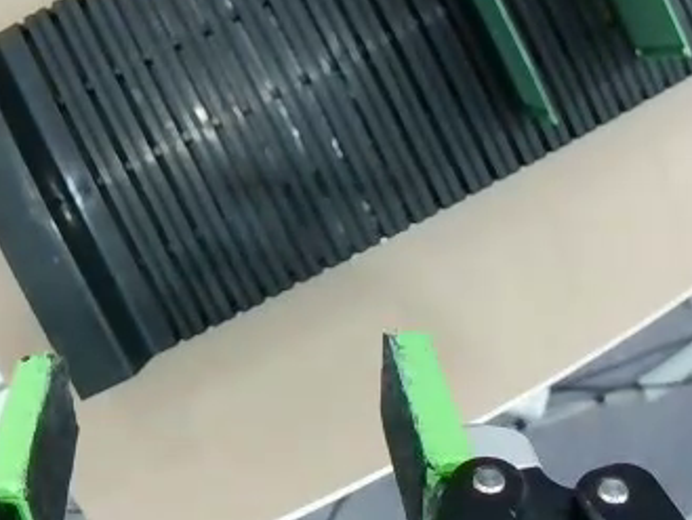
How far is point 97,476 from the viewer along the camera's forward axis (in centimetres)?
39.4

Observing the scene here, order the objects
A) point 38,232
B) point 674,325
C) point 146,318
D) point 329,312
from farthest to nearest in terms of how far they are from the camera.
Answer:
point 674,325
point 329,312
point 146,318
point 38,232

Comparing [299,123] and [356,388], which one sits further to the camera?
[356,388]

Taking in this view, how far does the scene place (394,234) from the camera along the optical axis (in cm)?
37.3

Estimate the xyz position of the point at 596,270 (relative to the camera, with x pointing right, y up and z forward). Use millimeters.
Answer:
(141, -8, 414)

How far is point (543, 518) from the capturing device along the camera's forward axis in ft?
0.332

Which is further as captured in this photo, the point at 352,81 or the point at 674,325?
the point at 674,325

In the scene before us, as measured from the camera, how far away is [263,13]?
13.71 inches

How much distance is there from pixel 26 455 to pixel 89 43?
0.277 metres

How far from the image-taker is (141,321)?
1.175ft

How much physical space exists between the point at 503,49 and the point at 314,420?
21.4 cm

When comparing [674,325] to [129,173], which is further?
[674,325]

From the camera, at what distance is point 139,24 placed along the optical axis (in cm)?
34.1

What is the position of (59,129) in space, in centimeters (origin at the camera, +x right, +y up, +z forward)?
(-13.5, 6.1, 33.9)

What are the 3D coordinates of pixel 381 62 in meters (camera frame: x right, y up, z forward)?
(0.018, 0.095, 0.360)

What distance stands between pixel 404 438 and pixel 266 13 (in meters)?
0.272

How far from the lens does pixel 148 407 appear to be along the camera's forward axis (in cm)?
39.1

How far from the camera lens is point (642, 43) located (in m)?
0.363

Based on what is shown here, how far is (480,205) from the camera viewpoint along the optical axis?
1.307ft

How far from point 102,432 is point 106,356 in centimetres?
7.6

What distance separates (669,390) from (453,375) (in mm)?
1264

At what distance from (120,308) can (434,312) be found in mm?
162

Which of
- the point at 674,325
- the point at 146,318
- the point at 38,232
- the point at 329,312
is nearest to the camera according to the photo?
the point at 38,232
